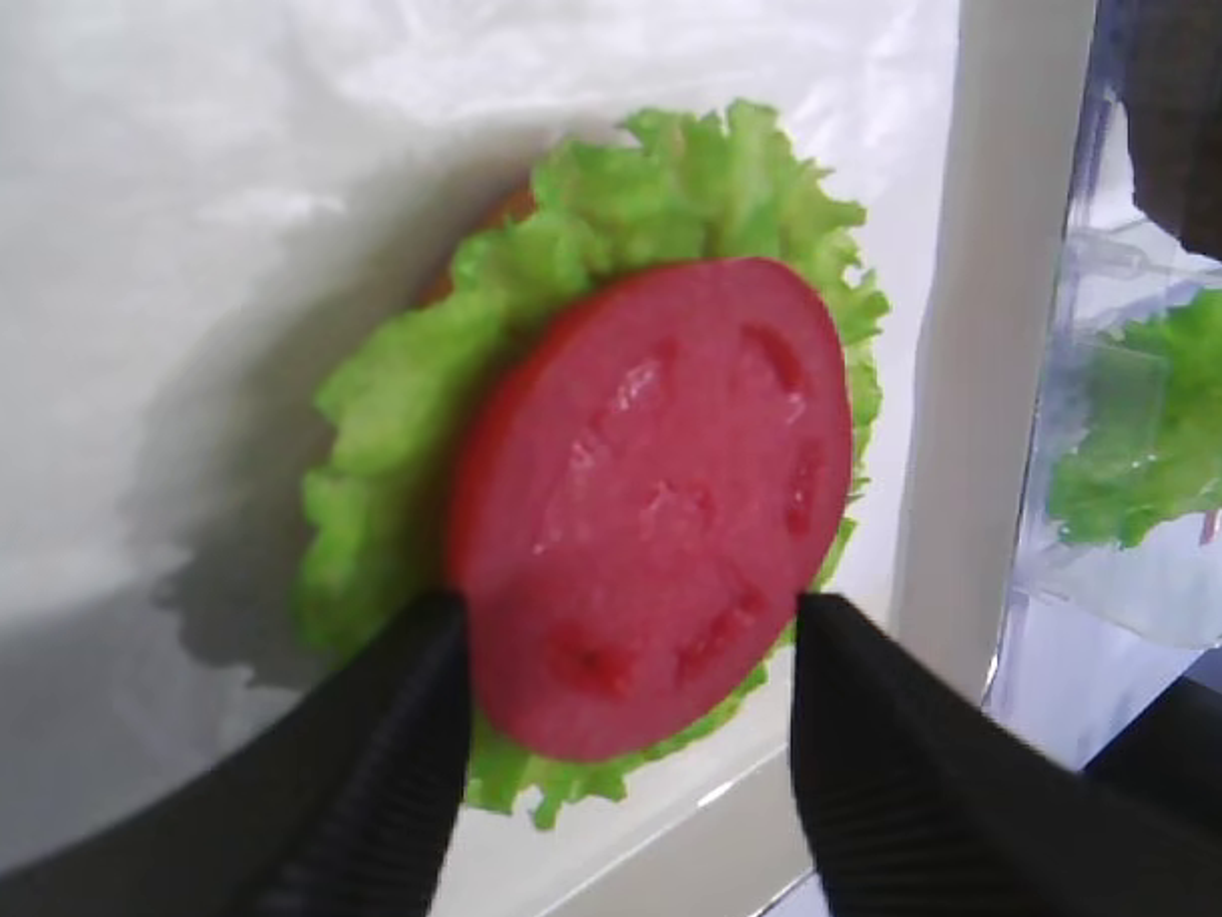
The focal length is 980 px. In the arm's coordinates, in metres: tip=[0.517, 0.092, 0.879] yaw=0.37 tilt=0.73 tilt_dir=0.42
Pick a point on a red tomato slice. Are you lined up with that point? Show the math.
Red tomato slice: pixel (653, 482)
Spot straight below the gripper: (535, 600)
Gap right in the picture: about 0.022 m
Gap up in the picture: about 0.012 m
Picture right, in the arm's axes = (cos(yaw), sin(yaw)) = (cos(0.37), sin(0.37)) = (0.932, 0.362)
Picture up, in the arm's axes = (-sin(yaw), cos(yaw)) = (-0.362, 0.932)
Move = gap right * picture right + gap up * picture up = 0.022 * (0.932, 0.362) + 0.012 * (-0.362, 0.932) = (0.016, 0.019) m
New position = tip + move = (0.517, 0.092) + (0.016, 0.019) = (0.533, 0.111) m
Distance to move = sqrt(0.016^2 + 0.019^2) = 0.025 m
Lined up (within 0.02 m)? 0.025 >= 0.02, so no
